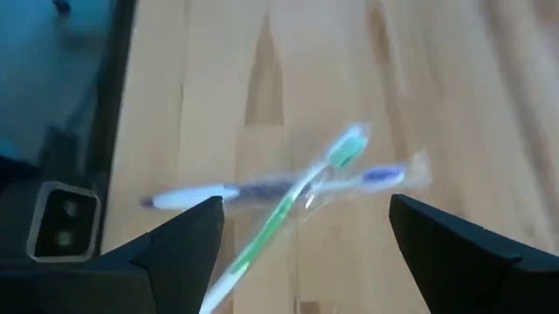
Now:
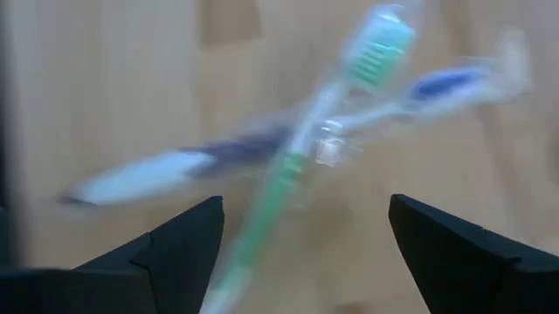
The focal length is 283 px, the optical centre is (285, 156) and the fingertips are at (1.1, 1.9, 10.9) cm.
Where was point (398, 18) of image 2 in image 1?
[360, 135]
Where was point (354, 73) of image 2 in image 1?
[332, 160]
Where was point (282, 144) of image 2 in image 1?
[284, 193]
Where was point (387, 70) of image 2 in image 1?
[350, 161]
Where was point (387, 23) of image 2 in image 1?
[354, 136]
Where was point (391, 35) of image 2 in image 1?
[355, 143]
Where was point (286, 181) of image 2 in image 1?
[282, 216]
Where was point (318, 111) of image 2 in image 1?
[310, 177]
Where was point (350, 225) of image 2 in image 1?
[318, 249]
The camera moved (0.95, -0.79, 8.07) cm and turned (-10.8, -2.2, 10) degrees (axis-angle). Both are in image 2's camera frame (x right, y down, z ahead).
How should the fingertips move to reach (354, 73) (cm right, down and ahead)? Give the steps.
Match in image 1: (332, 160)
Lens distortion: small
Corrected for the turn = (332, 160) rotated by (10.8, 2.2, -10) degrees = (339, 97)
Parallax in y = 97 − 73 = 24 px
Pixels from centre = 97 − 156 = -59 px
Depth = (focal length × move down − pixels from centre × move ahead) / parallax = (283 × (-0.79) − (-59) × 8.07) / 24 = (-223.57 − (-476.13)) / 24 = 252.56 / 24 = 10.5 cm
Right of the camera = (x − centre x) × depth / focal length = (354 − 285) × 10.5 / 283 = 2.6 cm
Down from the camera = (y − centre y) × depth / focal length = (73 − 156) × 10.5 / 283 = -3.1 cm
From the fingertips = (right, down, depth) − fingertips = (2.6, -3.1, 10.5) − (1.1, 1.9, 10.9) = (1.5, -5.0, -0.4) cm
If I closed now, would that point be between the fingertips? no
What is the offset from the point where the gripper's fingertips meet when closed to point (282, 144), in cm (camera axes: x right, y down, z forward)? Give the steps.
Match in image 1: (284, 193)
Lens distortion: small
Corrected for the turn = (284, 193) rotated by (10.8, 2.2, -10) degrees = (297, 138)
Parallax in x = 297 − 282 = 15 px
Pixels from centre = 297 − 285 = 12 px
Depth = (focal length × move right − pixels from centre × move ahead) / parallax = (283 × 0.95 − 12 × 8.07) / 15 = (268.85 − 96.84) / 15 = 172.01 / 15 = 11.5 cm
Right of the camera = (x − centre x) × depth / focal length = (282 − 285) × 11.5 / 283 = -0.1 cm
Down from the camera = (y − centre y) × depth / focal length = (144 − 156) × 11.5 / 283 = -0.5 cm
From the fingertips = (right, down, depth) − fingertips = (-0.1, -0.5, 11.5) − (1.1, 1.9, 10.9) = (-1.2, -2.4, 0.6) cm
If I closed now, would that point be between the fingertips? no
